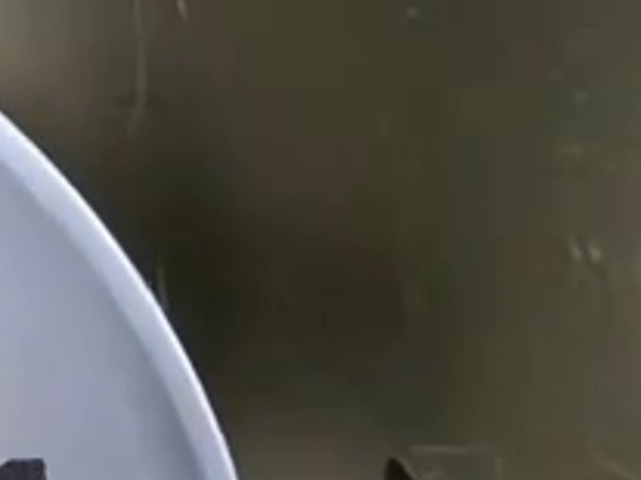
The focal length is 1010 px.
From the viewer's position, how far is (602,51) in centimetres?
17.4

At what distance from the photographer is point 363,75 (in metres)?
0.166

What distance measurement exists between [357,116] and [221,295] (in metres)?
0.036

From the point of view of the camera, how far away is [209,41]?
0.530 feet

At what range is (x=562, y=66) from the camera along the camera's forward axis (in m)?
0.173

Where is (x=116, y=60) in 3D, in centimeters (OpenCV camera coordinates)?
(-3.2, -2.8, 15.8)

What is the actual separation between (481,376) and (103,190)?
68 mm

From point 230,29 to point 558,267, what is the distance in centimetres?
6.5

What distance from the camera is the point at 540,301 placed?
17.2 centimetres

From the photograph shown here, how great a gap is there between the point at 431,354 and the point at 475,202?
25 mm

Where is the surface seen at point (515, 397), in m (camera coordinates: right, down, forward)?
(0.031, 0.026, 0.171)

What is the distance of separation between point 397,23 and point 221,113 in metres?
0.031

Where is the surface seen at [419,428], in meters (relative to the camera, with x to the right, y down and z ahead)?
(0.016, 0.031, 0.168)

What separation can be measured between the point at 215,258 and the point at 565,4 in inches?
2.69

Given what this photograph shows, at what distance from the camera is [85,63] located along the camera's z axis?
157mm

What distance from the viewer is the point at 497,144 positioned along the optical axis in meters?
0.171

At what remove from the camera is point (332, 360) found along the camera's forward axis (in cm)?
16.5

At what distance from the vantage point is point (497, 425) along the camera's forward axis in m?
0.171
